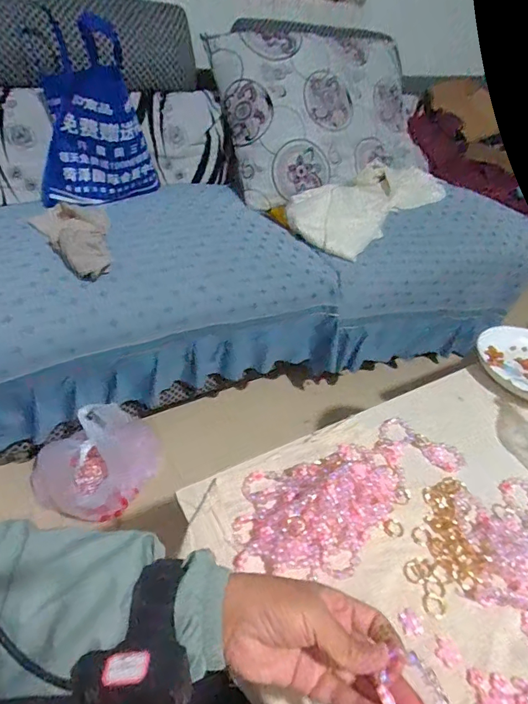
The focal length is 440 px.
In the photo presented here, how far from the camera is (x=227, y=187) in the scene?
1.392 metres

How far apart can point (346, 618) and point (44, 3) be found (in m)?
1.407

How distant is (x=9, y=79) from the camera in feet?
3.932

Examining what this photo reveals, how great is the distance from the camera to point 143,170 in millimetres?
1204

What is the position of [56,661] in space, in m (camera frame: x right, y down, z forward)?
(-0.136, 0.203, 0.288)

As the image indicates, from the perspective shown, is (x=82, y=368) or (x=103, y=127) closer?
(x=82, y=368)

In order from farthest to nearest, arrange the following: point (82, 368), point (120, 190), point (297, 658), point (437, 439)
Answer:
point (120, 190) > point (82, 368) > point (437, 439) > point (297, 658)

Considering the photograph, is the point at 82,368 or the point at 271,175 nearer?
the point at 82,368

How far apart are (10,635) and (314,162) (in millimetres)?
1377

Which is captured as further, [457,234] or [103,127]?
[457,234]

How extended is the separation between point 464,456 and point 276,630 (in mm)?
423

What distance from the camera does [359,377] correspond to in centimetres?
150.9

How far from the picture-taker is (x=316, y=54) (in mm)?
1368

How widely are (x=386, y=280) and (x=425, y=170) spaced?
0.548 meters

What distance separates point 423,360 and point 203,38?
127.9 centimetres

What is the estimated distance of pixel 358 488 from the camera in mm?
523

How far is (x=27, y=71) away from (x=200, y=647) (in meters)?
1.435

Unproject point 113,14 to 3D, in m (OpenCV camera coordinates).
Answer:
(-0.375, -0.839, 1.086)

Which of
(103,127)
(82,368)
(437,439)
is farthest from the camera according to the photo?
(103,127)

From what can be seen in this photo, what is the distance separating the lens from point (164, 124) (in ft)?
4.415

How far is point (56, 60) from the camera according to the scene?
1.193m

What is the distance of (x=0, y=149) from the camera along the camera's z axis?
1.121 metres

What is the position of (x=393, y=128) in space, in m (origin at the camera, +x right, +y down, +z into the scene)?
(0.456, -0.790, 1.543)
